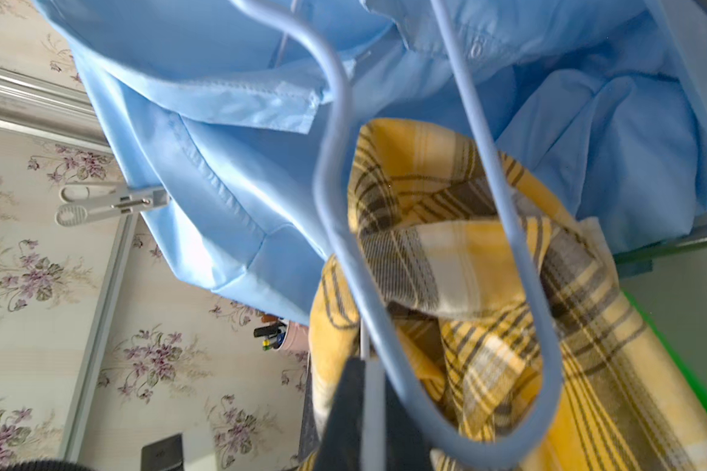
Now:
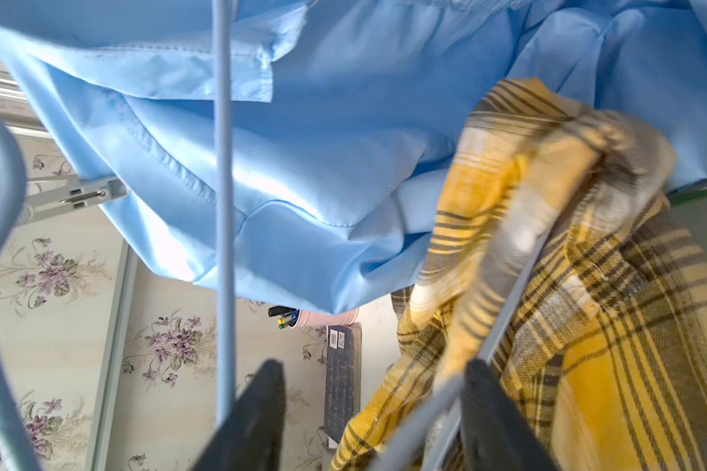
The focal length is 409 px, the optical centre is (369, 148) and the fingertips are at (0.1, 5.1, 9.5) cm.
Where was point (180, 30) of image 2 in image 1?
[242, 69]
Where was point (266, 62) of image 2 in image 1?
[315, 104]
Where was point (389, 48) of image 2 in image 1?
[410, 93]
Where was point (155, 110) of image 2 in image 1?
[207, 133]
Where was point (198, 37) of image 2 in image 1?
[261, 78]
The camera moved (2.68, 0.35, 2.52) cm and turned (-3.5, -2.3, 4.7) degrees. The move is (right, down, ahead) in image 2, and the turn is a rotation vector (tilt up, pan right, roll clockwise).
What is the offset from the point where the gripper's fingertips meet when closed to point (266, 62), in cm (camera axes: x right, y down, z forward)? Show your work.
Same point in image 1: (315, 104)
Lens distortion: small
With the camera's turn undone = (315, 104) rotated by (3.5, 2.3, -4.7) degrees = (327, 83)
Disparity in x = 327 - 266 = 61 px
Pixels from centre = 327 - 369 = -42 px
Depth = (focal length * move right - pixels from centre * move ahead) / disparity = (409 * 2.68 - (-42) * 2.52) / 61 = (1096.12 - (-105.84)) / 61 = 1201.96 / 61 = 19.7 cm
Right of the camera ~ -5.0 cm
Down from the camera ~ -3.9 cm
From the fingertips = (right, down, depth) - fingertips = (-5.0, -3.9, 19.7) - (0.1, 5.1, 9.5) = (-5.1, -9.0, 10.2) cm
Would closing now pinch that exact spot? no
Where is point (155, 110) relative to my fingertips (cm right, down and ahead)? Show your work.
Same point in image 1: (207, 133)
Lens distortion: small
With the camera's turn undone = (207, 133) rotated by (3.5, 2.3, -4.7) degrees = (224, 121)
Disparity in x = 224 - 155 = 69 px
Pixels from centre = 224 - 369 = -145 px
Depth = (focal length * move right - pixels from centre * move ahead) / disparity = (409 * 2.68 - (-145) * 2.52) / 69 = (1096.12 - (-365.4)) / 69 = 1461.52 / 69 = 21.2 cm
Right of the camera ~ -11.2 cm
Down from the camera ~ -1.8 cm
From the fingertips = (right, down, depth) - fingertips = (-11.2, -1.8, 21.2) - (0.1, 5.1, 9.5) = (-11.3, -6.9, 11.7) cm
Would closing now pinch that exact spot? no
